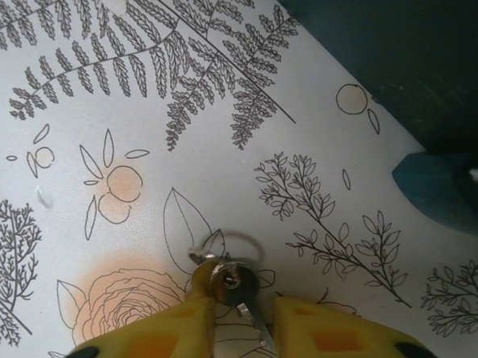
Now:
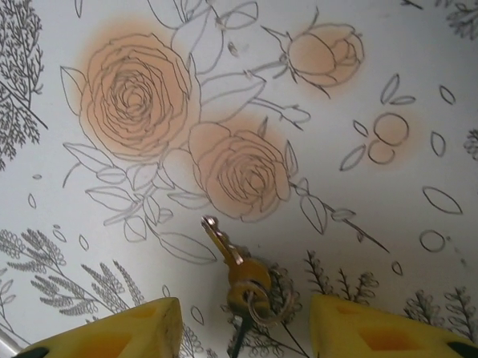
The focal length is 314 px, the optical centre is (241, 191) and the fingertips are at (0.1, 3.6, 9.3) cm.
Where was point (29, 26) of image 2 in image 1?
[25, 234]
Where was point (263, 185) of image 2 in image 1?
out of view
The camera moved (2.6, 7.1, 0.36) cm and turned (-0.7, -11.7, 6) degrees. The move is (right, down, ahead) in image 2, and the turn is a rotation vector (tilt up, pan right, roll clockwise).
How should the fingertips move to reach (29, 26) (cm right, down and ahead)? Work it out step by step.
Same point in image 1: (25, 234)
Lens distortion: small
With the camera's turn undone = (25, 234) rotated by (0.7, 11.7, -6) degrees = (114, 243)
Shift in y = 243 - 26 = 217 px
Pixels from centre = 243 - 191 = 52 px
Depth = (focal length * move down - pixels from centre * move ahead) / shift = (314 * 7.1 - 52 * 0.36) / 217 = (2229.4 - 18.72) / 217 = 2210.68 / 217 = 10.2 cm
Right of the camera = (x - centre x) * depth / focal length = (29 - 241) * 10.2 / 314 = -6.9 cm
Down from the camera = (y - centre y) * depth / focal length = (26 - 191) * 10.2 / 314 = -5.4 cm
Offset = (right, down, depth) - fingertips = (-6.9, -5.4, 10.2) - (0.1, 3.6, 9.3) = (-7.0, -9.0, 0.9) cm
Would the fingertips close on that exact spot? no
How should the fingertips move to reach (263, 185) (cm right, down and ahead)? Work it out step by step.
Same point in image 1: out of view, so can't triangulate
Depth ≈ 9.2 cm
Right of the camera = (x - centre x) * depth / focal length = (263 - 241) * 9.2 / 314 = 0.6 cm
Down from the camera = (y - centre y) * depth / focal length = (185 - 191) * 9.2 / 314 = -0.2 cm
Offset = (right, down, depth) - fingertips = (0.6, -0.2, 9.2) - (0.1, 3.6, 9.3) = (0.5, -3.8, -0.1) cm
Would the fingertips close on that exact spot? no
